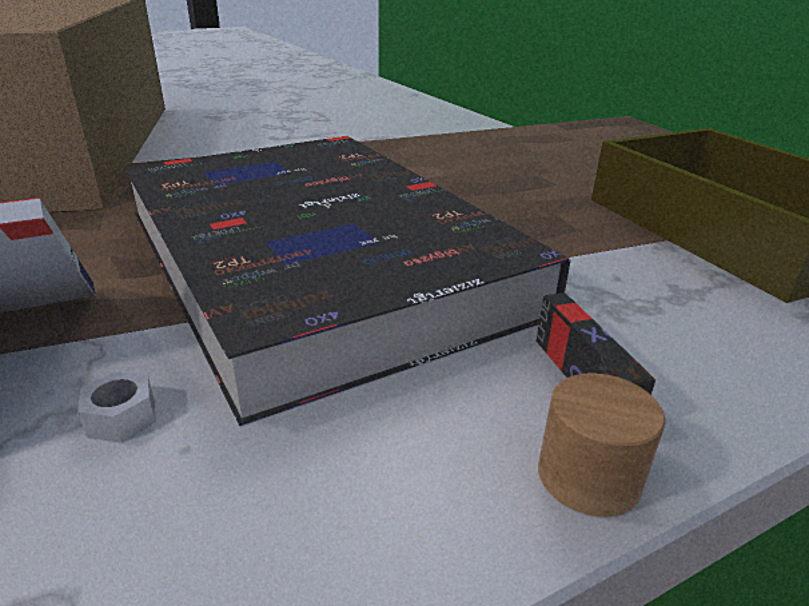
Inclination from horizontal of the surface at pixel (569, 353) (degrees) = 90
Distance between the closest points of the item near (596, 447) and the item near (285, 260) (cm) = 5
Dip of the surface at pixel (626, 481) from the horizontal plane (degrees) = 90
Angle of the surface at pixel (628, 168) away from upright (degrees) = 0
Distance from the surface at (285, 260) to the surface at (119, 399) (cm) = 7
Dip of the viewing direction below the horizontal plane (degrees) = 31
